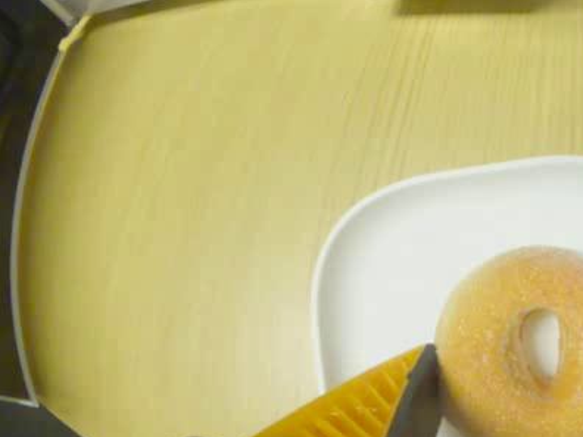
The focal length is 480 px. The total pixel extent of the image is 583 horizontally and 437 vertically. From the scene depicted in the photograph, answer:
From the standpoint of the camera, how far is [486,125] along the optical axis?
0.568 ft

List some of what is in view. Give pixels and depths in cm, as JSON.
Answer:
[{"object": "white square plate", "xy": [412, 253], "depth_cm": 17.3}, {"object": "sugared doughnut", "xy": [538, 349], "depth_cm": 12.4}]

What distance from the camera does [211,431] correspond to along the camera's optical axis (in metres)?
0.21

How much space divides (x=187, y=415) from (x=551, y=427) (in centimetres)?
17.7

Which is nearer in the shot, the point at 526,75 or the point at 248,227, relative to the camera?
the point at 526,75

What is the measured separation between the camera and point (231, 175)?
242 mm

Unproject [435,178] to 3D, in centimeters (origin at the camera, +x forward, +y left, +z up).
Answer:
(17.1, -5.4, 1.7)

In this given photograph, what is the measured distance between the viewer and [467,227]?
0.16m

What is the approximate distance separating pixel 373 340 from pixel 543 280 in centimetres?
7.4

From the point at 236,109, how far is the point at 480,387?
0.20 m

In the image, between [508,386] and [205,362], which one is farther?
[205,362]

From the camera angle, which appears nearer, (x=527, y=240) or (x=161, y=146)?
(x=527, y=240)

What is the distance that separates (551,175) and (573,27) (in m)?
0.09

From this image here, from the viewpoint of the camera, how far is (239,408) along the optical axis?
203mm

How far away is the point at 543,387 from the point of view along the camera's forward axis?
11.6cm

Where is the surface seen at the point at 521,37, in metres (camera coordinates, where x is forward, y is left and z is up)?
(0.176, -0.097, 0.093)

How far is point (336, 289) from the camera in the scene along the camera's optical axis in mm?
185

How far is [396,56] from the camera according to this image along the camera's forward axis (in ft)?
0.69
